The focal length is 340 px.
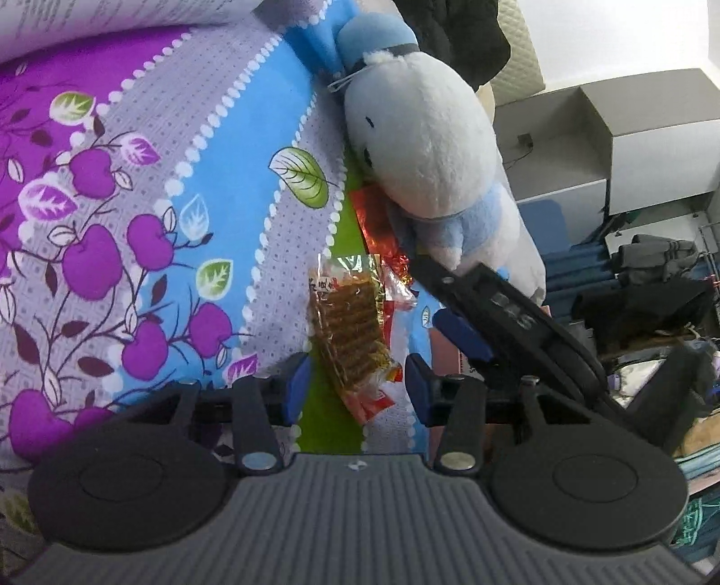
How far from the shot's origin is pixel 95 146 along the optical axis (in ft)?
0.262

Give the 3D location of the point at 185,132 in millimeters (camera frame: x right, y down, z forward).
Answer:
(-73, -62, 116)

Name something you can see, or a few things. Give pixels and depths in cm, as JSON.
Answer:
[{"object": "flowered bedsheet", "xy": [149, 216], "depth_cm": 9.9}, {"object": "plush toy", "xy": [428, 149], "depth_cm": 19.5}, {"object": "red foil wrapper", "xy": [373, 218], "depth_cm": 24.5}]

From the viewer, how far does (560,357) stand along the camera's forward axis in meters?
0.128

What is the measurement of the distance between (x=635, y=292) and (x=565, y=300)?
37.70 inches

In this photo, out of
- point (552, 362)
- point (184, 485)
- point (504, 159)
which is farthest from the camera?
point (504, 159)

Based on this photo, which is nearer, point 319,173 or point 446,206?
point 319,173

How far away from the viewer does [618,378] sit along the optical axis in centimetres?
110.4

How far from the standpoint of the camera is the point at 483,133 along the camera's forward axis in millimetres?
214

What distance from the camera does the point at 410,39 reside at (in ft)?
0.666

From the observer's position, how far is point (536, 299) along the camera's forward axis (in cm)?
109.7

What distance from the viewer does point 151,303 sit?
96 mm

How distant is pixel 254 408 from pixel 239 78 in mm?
162

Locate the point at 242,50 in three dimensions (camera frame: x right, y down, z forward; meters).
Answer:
(-0.068, -0.134, 0.152)

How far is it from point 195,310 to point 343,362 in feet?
0.263

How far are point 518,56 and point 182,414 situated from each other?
1.984 m

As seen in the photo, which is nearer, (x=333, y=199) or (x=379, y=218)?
(x=333, y=199)

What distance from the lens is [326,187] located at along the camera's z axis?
20.1 cm
